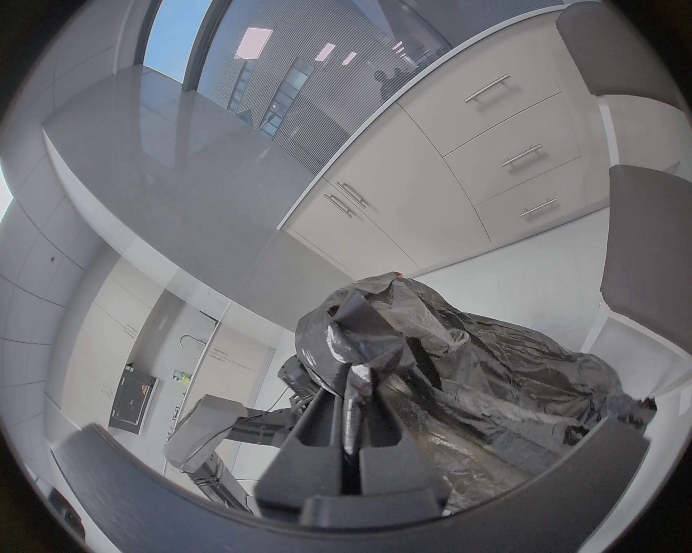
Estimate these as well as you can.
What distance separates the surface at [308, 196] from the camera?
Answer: Around 75.5 centimeters.
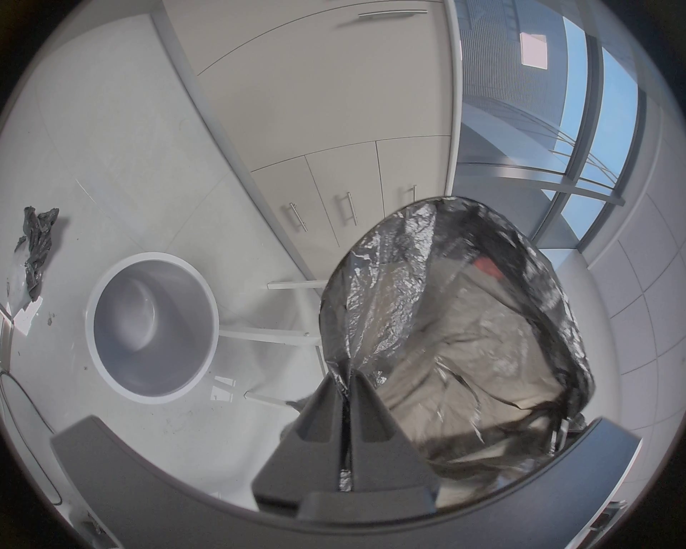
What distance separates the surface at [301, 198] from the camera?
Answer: Around 65.5 centimeters.
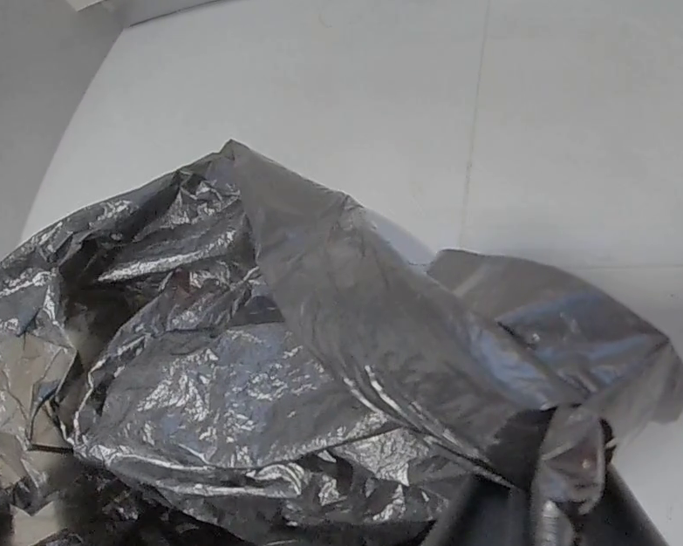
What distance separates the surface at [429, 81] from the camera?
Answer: Around 49.7 centimeters.
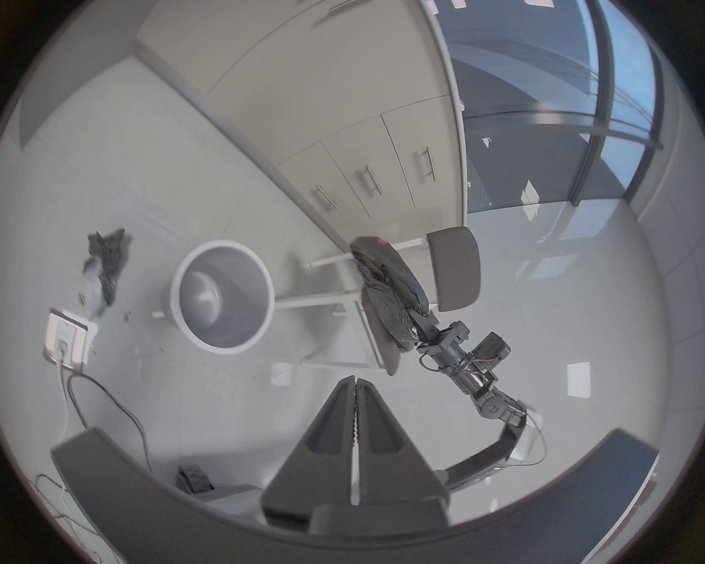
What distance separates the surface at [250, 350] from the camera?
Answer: Around 61.3 centimeters.
